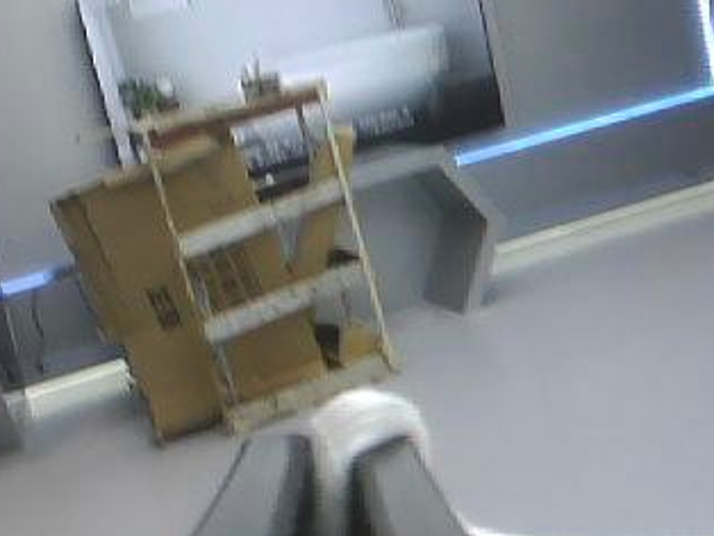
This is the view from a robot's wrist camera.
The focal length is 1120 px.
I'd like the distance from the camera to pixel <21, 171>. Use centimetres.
515.1 cm
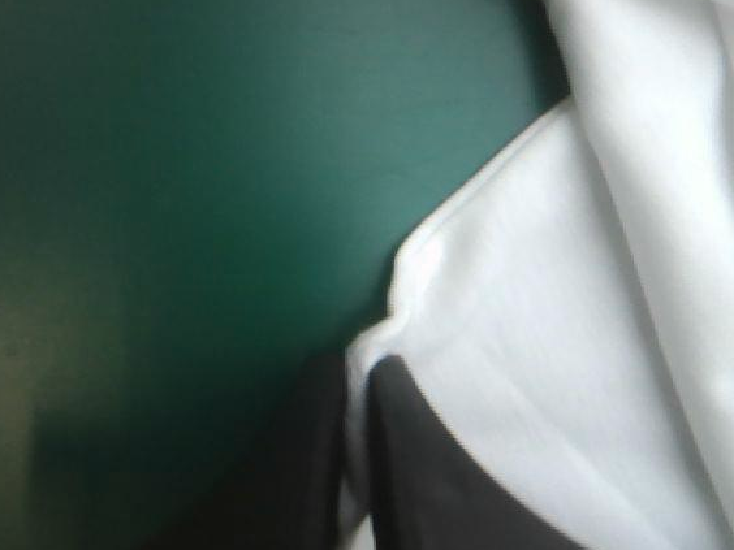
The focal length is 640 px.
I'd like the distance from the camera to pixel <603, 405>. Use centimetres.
13.2 cm
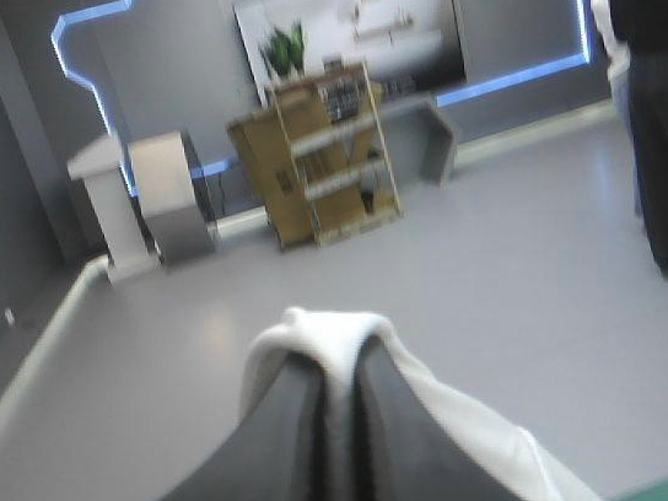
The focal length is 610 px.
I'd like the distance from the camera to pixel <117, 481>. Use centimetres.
260.3 cm
